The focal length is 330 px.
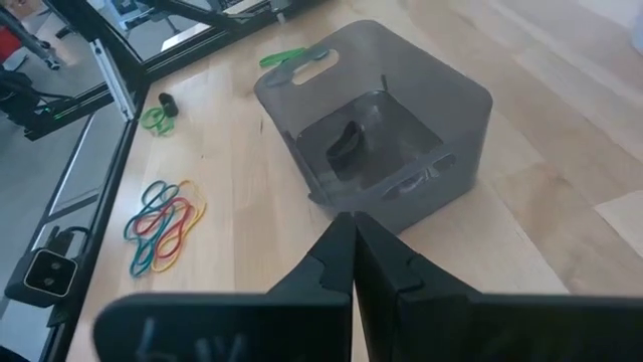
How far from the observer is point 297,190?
33.4cm

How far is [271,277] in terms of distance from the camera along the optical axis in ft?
0.93

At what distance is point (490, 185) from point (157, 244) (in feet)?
1.11

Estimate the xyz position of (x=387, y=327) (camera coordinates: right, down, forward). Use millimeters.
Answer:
(14, 32, 70)

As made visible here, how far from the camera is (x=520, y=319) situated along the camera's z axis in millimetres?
34

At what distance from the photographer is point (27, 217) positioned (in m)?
2.07

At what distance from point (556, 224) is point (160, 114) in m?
0.56

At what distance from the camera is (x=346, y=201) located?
20.8cm

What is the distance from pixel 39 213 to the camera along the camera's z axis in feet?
6.68

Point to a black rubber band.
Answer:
[344,143]

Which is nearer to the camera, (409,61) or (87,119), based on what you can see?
(409,61)

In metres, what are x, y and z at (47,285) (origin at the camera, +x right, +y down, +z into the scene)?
(-0.278, 0.107, 0.330)

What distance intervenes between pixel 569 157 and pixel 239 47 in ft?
1.77

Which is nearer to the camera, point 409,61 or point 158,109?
point 409,61

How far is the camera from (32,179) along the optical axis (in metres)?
2.38

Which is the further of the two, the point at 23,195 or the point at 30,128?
the point at 23,195

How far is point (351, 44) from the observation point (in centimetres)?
33.5

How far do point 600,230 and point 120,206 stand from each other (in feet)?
1.64
